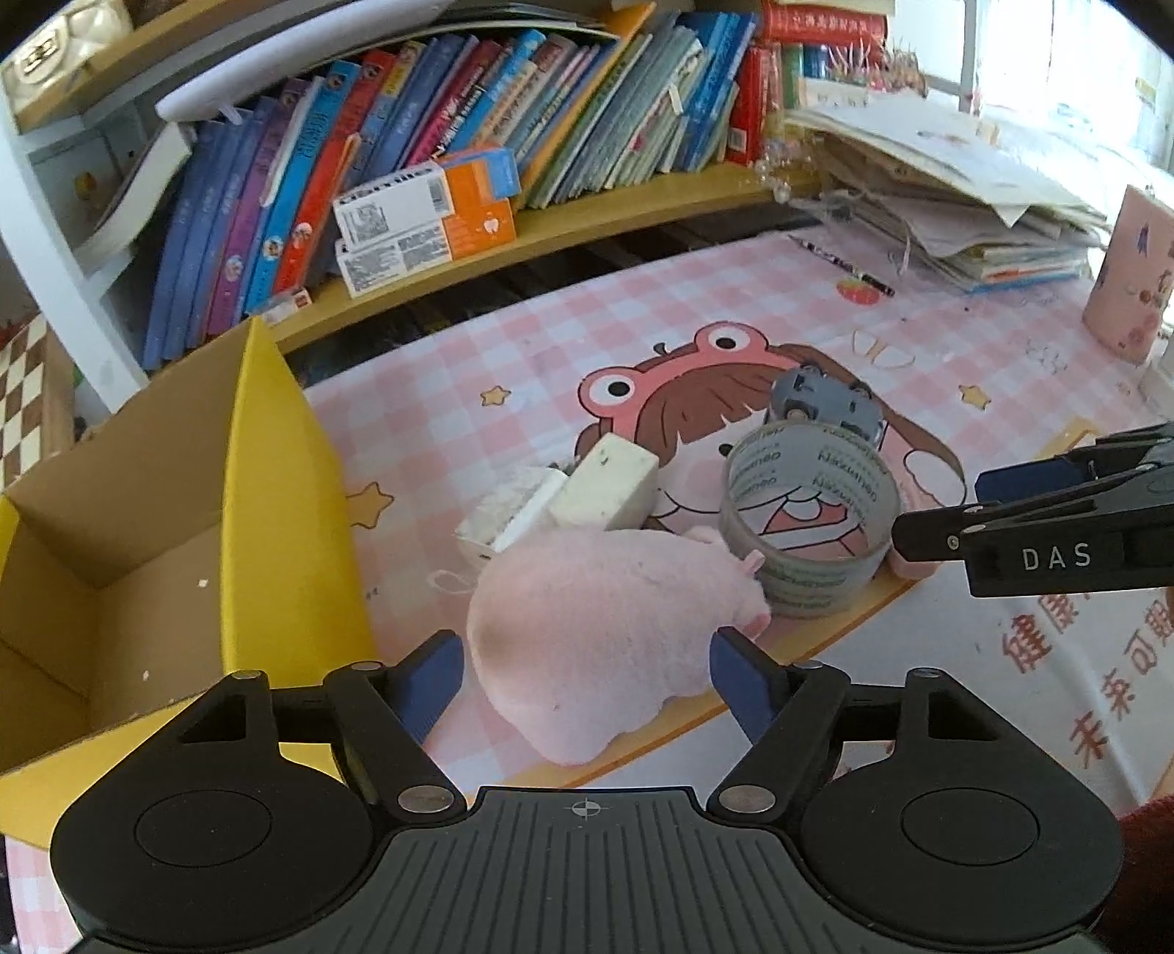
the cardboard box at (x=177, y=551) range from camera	0.30 meters.
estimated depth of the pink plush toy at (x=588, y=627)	0.17 meters.
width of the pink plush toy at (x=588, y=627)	0.07 meters.
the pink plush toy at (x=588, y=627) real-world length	0.10 meters.
